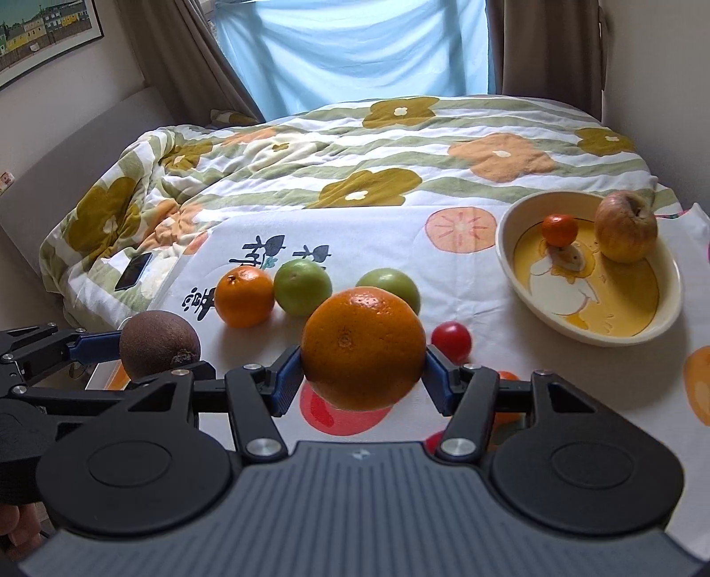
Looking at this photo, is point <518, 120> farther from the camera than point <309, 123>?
no
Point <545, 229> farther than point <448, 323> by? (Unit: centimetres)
about 4.4 cm
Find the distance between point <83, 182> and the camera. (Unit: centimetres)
about 88.7 cm
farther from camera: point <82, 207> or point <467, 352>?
point <82, 207>
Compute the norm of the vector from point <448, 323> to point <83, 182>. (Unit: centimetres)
about 133.4 cm
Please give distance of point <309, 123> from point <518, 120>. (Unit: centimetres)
about 75.0 cm
